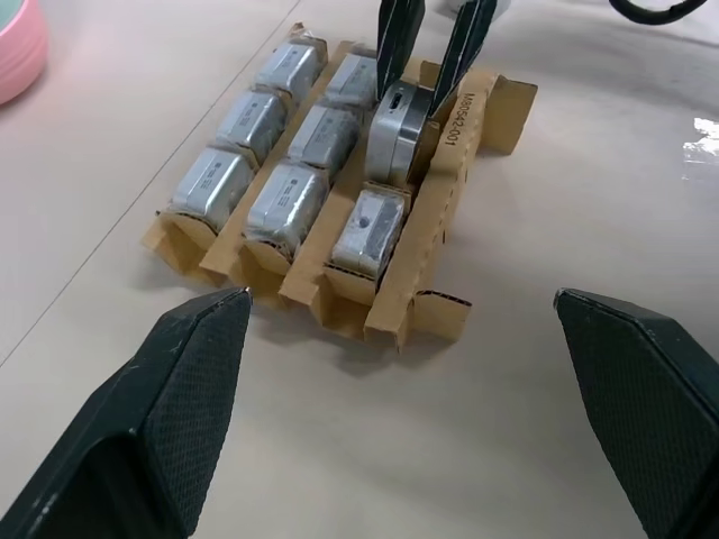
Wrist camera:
So how far away from us is point (578, 165) in this picture, in m? Number only. 0.277
What's the range from the camera to point (330, 291), in m? Number only. 0.213
How far is point (387, 392) from where the picture was taken, in m? Number only. 0.213
I'd like the distance from the camera to point (334, 286). Report lengths in m. Number only. 0.211
Quick one: depth of point (316, 420), in m? Number only. 0.208
What's the depth of point (311, 460) in this frame, in m? Number only. 0.199
